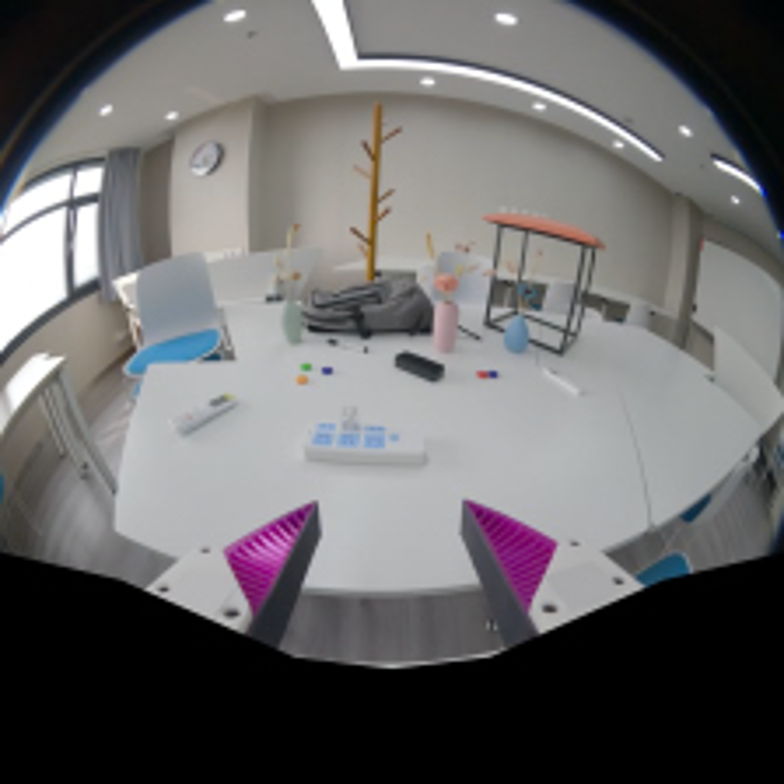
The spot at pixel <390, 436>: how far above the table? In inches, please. approximately 1.2 inches
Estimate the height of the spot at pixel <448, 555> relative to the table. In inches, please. approximately 0.0 inches
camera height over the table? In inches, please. approximately 15.1 inches
